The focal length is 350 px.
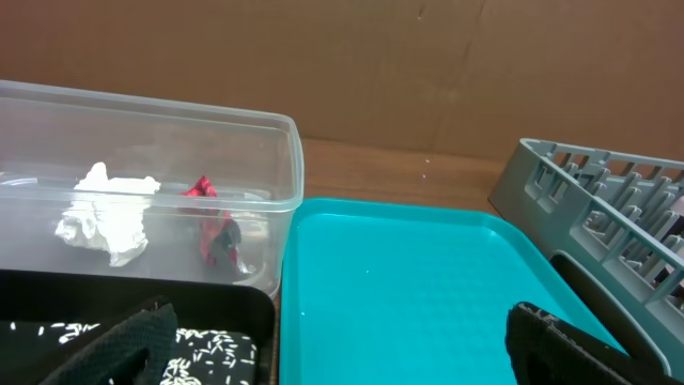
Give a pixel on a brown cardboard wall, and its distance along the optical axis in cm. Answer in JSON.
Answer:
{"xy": [429, 74], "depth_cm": 58.9}

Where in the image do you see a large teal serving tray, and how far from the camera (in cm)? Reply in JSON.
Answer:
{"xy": [429, 279], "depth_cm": 35.7}

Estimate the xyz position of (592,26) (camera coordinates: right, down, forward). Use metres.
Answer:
(0.424, -0.286, 0.585)

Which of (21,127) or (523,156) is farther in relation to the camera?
(523,156)

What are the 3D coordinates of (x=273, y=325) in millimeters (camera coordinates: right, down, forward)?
(-50, 93, 245)

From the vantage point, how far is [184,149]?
1.272ft

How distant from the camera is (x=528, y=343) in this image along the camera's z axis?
85 millimetres

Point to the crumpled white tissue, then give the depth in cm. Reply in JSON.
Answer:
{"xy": [107, 214], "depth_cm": 23.0}

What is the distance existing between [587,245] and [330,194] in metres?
0.30

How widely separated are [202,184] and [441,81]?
437 millimetres

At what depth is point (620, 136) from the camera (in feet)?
2.33

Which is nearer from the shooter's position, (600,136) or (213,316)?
(213,316)

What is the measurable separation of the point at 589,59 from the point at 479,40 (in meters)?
0.22

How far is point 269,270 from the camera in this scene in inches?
10.94

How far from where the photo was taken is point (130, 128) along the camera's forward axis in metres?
0.37

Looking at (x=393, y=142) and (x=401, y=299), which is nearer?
(x=401, y=299)

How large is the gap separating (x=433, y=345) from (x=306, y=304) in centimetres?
11.2

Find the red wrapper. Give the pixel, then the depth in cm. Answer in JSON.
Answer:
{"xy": [214, 231], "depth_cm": 24.5}

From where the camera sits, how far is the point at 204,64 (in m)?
0.54

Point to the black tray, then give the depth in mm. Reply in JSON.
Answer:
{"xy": [127, 294], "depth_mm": 242}

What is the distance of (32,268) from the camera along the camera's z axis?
9.66 inches

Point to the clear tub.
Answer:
(280, 193)

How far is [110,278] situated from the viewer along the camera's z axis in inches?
9.28
